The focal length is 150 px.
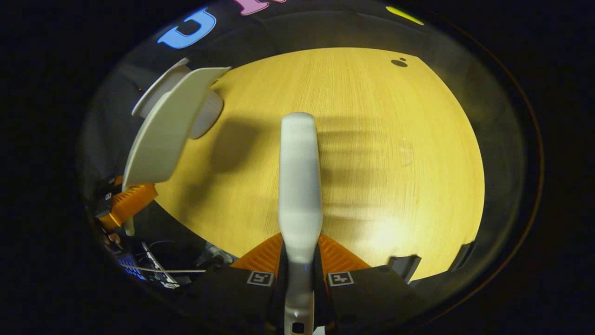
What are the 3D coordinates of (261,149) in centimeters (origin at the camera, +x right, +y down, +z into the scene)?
(-7.2, -5.0, 28.9)

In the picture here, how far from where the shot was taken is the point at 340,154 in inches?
9.35

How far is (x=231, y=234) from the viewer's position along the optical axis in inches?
10.50

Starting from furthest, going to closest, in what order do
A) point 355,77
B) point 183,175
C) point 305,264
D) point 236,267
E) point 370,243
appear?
point 183,175, point 355,77, point 370,243, point 305,264, point 236,267

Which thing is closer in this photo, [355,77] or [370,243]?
[370,243]

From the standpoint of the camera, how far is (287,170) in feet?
0.399

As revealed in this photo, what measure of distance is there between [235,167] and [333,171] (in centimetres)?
20.2

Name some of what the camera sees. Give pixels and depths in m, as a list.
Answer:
- broom (300, 186): 0.115 m

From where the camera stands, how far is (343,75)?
0.275 meters

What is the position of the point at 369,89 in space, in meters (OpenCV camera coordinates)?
(0.154, -0.201, 0.247)

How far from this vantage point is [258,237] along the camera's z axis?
24.8cm

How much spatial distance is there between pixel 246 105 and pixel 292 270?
1.312 feet

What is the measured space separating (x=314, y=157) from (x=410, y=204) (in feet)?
0.615

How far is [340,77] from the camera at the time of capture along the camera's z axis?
276 millimetres

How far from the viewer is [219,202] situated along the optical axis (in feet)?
0.962

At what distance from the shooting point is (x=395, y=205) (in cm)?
18.9

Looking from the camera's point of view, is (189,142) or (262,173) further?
(189,142)

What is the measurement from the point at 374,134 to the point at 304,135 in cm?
16.1
